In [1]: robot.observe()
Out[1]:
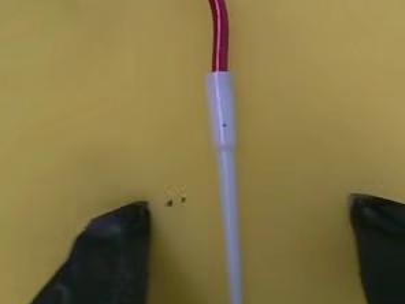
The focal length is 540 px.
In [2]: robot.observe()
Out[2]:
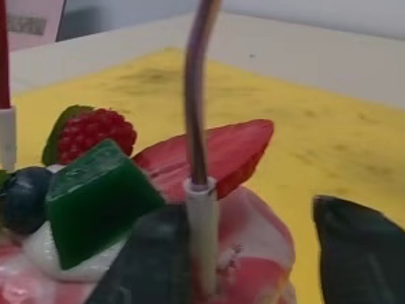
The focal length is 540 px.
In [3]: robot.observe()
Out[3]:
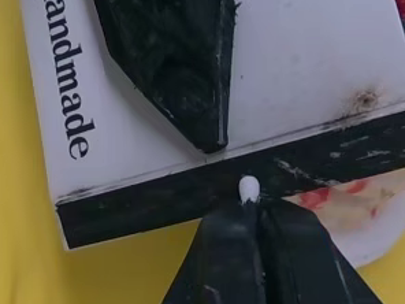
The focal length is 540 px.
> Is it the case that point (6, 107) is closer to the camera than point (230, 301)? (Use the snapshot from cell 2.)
no
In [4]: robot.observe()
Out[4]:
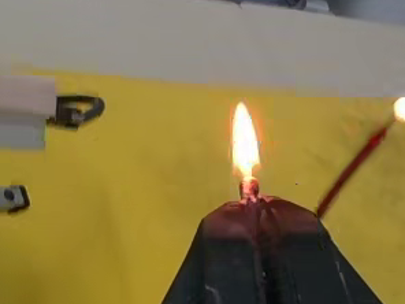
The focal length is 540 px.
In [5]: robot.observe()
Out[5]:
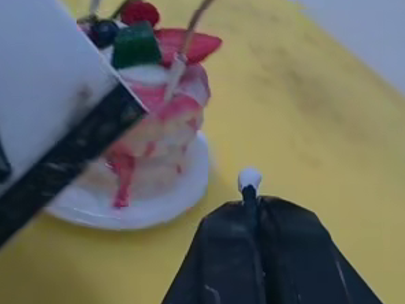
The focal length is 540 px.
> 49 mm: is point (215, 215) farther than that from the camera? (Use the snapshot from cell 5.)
yes
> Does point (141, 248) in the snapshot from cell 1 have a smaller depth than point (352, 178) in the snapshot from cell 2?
yes
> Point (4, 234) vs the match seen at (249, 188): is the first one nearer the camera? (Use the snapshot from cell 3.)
no
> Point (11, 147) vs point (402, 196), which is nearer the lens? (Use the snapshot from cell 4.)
point (11, 147)
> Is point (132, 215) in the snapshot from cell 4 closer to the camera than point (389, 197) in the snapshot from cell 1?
no
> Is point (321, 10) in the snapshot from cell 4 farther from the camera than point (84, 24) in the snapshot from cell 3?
yes
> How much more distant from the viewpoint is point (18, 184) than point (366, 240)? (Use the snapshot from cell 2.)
32 mm
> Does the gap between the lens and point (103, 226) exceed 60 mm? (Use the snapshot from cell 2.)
yes
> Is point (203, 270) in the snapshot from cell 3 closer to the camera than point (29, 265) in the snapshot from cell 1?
yes
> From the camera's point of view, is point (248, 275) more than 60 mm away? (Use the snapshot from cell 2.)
yes
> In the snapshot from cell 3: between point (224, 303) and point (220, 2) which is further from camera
point (220, 2)
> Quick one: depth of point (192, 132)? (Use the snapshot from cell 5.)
263 mm
